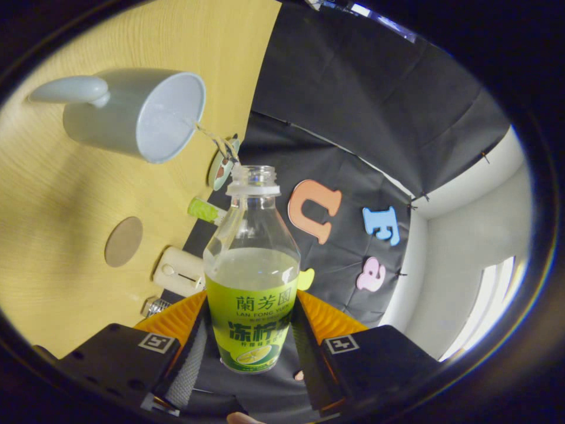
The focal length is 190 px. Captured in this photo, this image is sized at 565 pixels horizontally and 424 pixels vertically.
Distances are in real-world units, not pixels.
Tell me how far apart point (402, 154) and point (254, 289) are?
1249 mm

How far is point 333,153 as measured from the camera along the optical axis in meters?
1.028

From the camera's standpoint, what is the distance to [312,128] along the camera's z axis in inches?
37.74

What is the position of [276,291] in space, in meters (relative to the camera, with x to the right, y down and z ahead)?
(-0.002, 0.050, 0.097)

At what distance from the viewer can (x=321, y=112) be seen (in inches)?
33.29

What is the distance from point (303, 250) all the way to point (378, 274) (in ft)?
1.941

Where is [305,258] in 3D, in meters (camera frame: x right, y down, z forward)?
(0.113, 0.255, 0.882)

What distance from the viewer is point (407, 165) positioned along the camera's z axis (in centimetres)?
101.3

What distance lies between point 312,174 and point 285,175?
0.154 m

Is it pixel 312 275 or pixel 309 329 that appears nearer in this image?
pixel 309 329

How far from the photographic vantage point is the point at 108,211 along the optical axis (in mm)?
184

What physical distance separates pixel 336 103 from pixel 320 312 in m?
1.000

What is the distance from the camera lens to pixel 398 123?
2.548 feet

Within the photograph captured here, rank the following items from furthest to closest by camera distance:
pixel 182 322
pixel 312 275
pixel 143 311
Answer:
pixel 312 275, pixel 143 311, pixel 182 322

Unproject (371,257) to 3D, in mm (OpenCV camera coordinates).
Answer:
(549, 302, 1027)

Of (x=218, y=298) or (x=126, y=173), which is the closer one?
(x=218, y=298)

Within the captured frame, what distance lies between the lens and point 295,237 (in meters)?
0.881

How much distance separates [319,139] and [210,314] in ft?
3.606

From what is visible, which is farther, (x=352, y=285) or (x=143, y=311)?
(x=352, y=285)

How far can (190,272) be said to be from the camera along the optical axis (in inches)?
17.12

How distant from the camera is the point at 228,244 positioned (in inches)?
3.96

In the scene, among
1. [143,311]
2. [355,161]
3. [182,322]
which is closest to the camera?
[182,322]

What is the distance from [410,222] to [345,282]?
2.629ft
